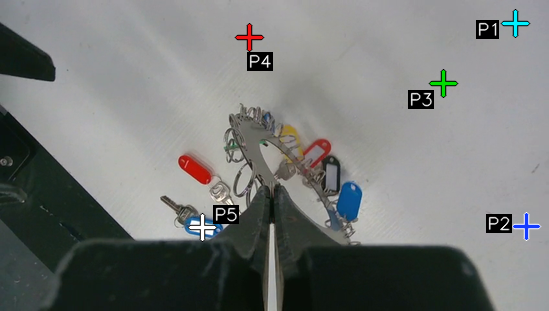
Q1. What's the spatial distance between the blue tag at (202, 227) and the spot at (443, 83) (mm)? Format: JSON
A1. {"value_mm": 334}

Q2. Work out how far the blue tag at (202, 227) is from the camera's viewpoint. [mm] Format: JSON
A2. {"value_mm": 357}

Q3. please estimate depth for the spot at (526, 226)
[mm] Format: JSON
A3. {"value_mm": 319}

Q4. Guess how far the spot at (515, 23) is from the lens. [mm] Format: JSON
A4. {"value_mm": 299}

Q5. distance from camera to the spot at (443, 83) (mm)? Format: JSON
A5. {"value_mm": 312}

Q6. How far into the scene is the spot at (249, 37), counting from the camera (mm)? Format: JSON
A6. {"value_mm": 330}

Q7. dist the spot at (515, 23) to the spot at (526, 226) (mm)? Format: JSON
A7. {"value_mm": 227}

